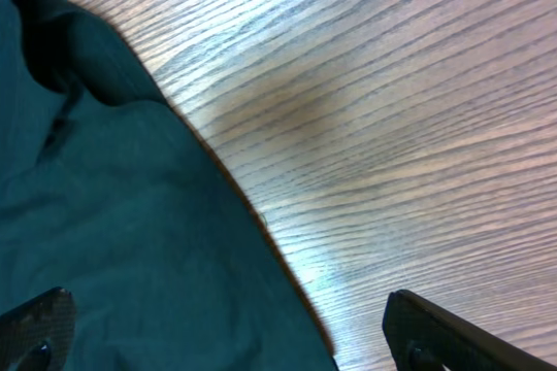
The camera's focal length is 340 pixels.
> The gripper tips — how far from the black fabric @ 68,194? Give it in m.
0.210 m
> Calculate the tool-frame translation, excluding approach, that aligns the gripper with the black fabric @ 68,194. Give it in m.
left by 0.127 m; down by 0.045 m
